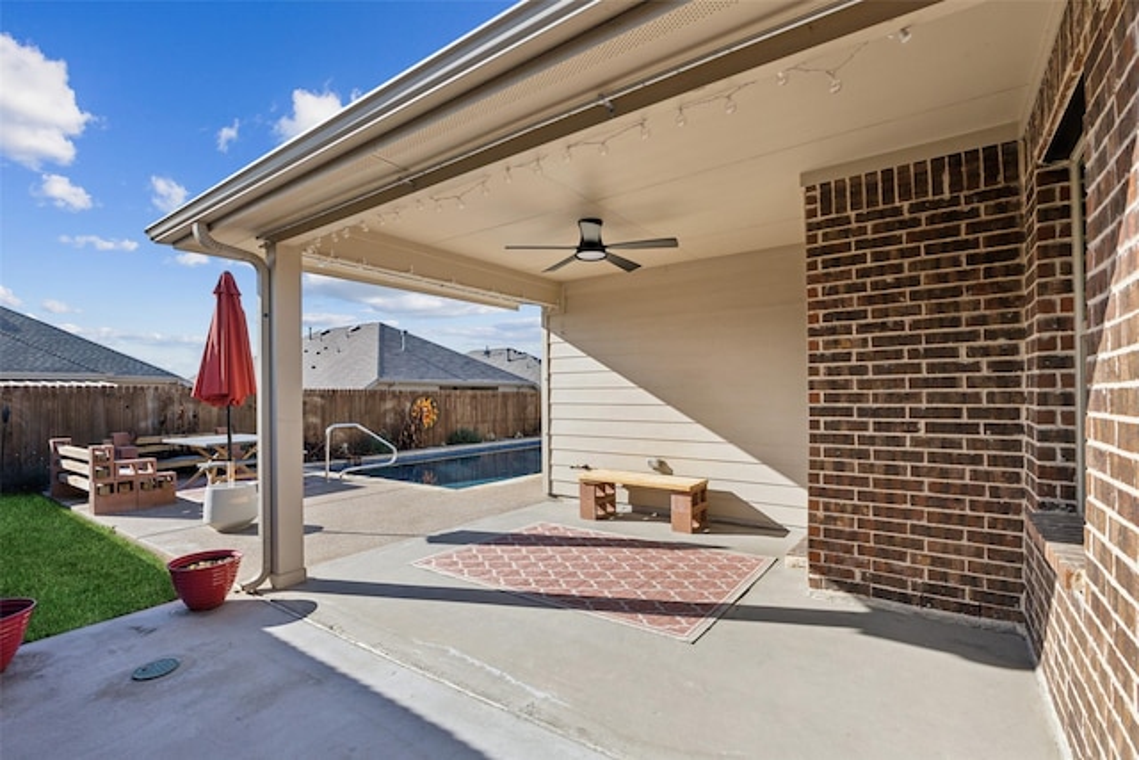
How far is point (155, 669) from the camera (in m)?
3.07
